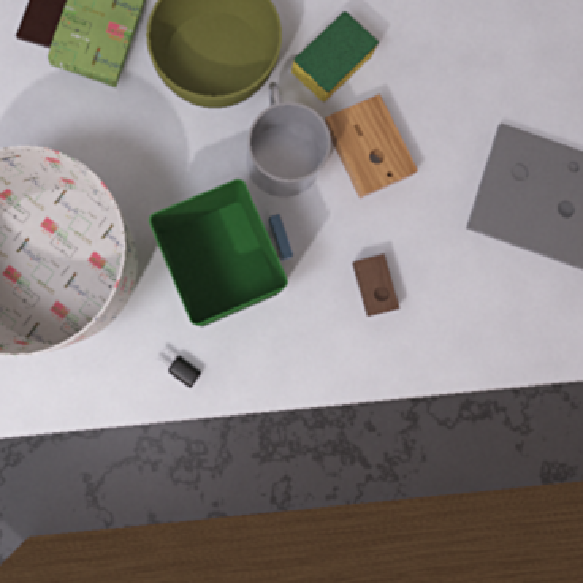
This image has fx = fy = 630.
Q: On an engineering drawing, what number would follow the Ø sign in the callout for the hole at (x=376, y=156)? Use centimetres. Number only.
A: 1.9
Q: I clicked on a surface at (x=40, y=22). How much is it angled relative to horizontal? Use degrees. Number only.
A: 0
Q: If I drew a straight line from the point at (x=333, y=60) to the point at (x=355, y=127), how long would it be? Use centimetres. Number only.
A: 8.3
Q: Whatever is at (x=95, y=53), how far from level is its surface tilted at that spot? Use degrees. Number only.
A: 10
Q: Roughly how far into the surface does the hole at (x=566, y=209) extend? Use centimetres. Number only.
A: 0.9
